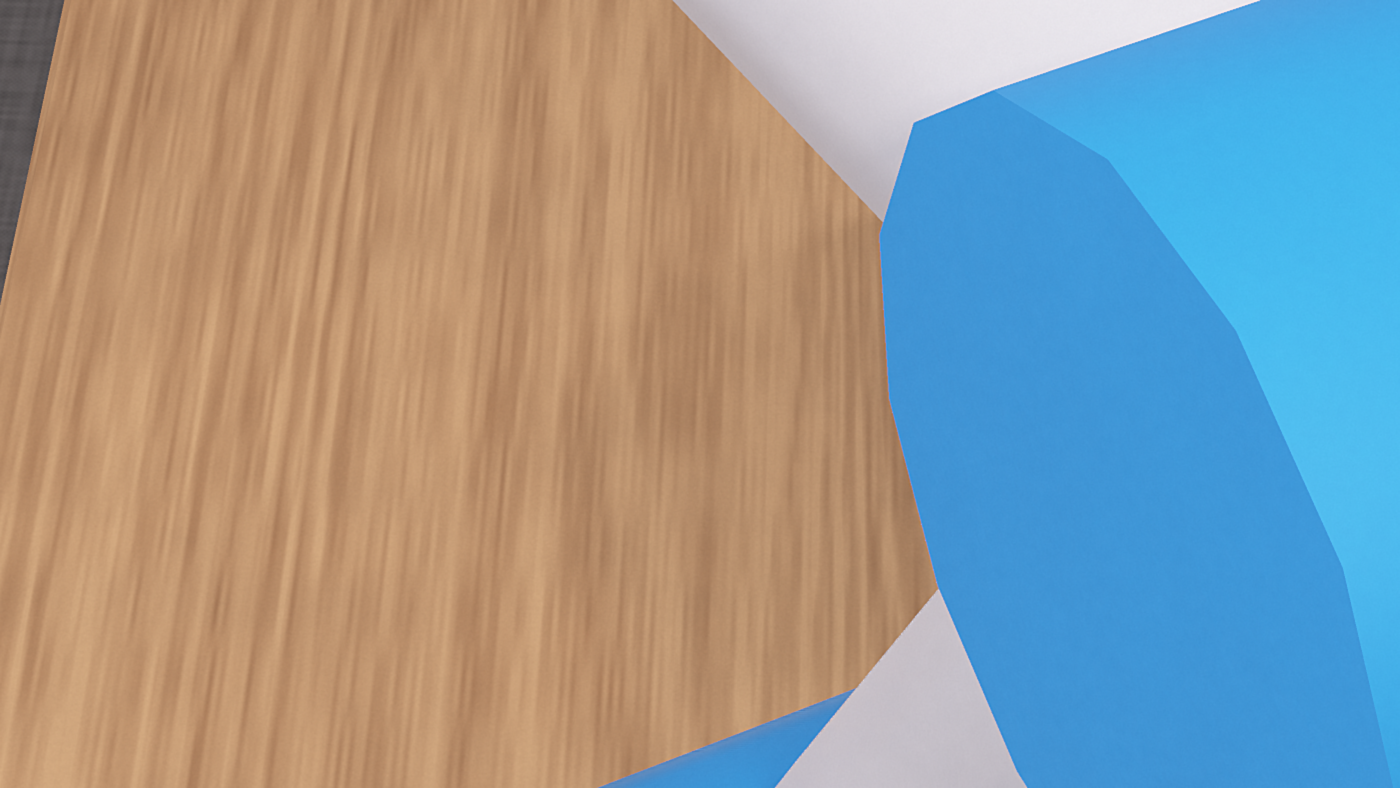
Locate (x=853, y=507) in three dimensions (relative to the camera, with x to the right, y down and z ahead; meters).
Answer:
(0.029, 0.021, 0.684)

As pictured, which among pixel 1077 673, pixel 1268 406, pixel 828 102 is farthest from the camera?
pixel 828 102

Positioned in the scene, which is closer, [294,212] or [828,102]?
[828,102]

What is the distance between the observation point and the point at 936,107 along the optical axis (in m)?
0.269

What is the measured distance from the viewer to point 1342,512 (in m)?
0.207

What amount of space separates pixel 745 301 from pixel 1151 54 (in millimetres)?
487

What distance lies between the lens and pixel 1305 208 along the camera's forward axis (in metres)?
0.215

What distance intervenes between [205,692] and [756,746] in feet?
0.805

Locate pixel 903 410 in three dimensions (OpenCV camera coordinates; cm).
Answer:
(1.5, 0.1, 26.5)

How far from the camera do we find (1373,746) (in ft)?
0.690

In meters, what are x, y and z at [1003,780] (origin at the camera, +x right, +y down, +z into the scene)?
(0.025, 0.032, 0.303)

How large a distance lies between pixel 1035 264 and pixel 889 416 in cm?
46.6

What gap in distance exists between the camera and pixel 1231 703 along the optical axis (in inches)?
8.95

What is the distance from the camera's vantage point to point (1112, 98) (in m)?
0.226

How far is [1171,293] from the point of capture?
0.216 m

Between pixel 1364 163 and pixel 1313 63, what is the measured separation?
1.0cm

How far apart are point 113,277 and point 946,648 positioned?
1.403ft

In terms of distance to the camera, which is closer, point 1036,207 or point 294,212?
point 1036,207

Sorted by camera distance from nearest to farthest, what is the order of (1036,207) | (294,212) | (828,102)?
(1036,207) → (828,102) → (294,212)

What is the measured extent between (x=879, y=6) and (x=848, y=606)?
1.316 ft

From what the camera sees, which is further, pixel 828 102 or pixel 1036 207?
pixel 828 102

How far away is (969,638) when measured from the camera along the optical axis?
0.880 feet

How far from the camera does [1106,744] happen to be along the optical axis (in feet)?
0.819
